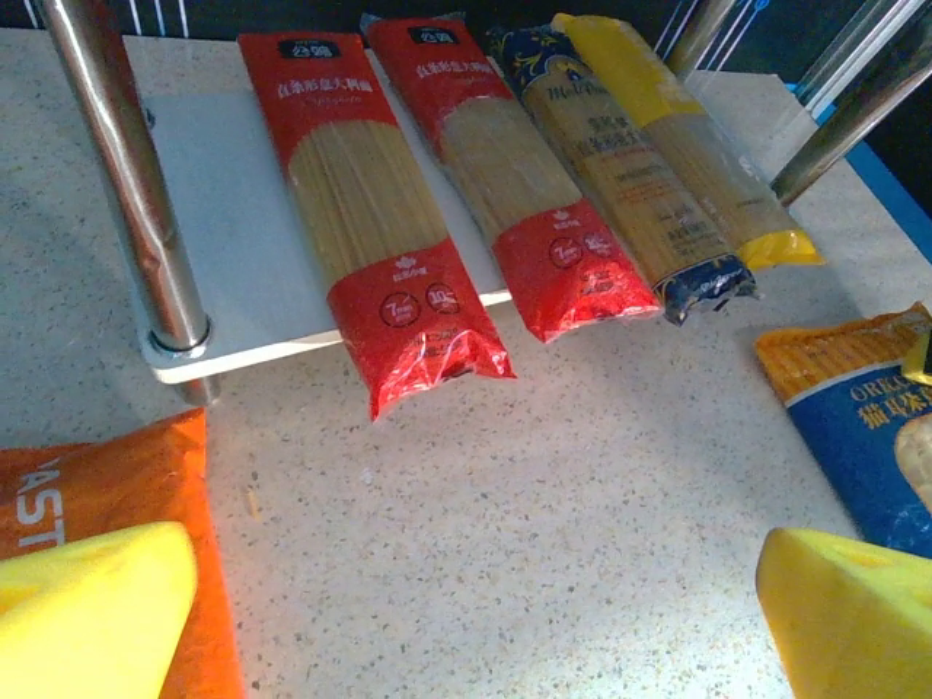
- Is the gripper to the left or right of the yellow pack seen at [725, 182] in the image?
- left
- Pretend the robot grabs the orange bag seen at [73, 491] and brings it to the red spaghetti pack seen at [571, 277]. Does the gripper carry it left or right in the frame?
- right
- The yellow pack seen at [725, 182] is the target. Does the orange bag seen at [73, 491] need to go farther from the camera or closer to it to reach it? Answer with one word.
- farther
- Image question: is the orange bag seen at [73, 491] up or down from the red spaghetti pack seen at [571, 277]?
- down
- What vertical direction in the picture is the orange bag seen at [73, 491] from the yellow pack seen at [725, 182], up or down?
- down
